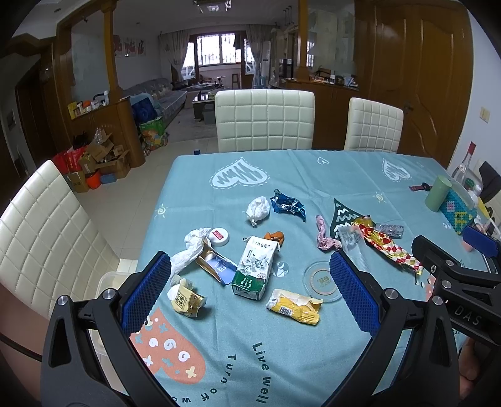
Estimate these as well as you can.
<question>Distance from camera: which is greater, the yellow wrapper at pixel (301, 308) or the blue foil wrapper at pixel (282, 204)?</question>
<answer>the blue foil wrapper</answer>
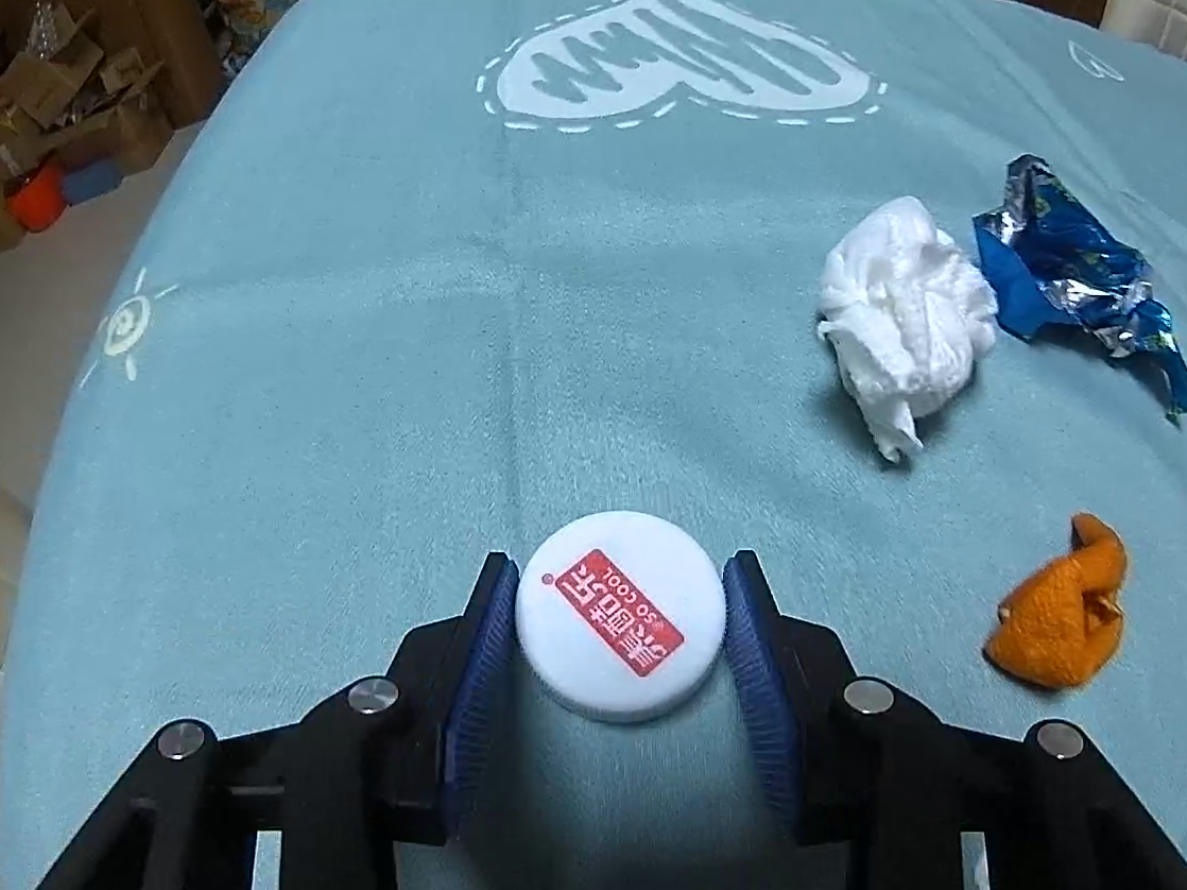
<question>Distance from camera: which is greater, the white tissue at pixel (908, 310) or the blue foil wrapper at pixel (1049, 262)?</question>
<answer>the blue foil wrapper</answer>
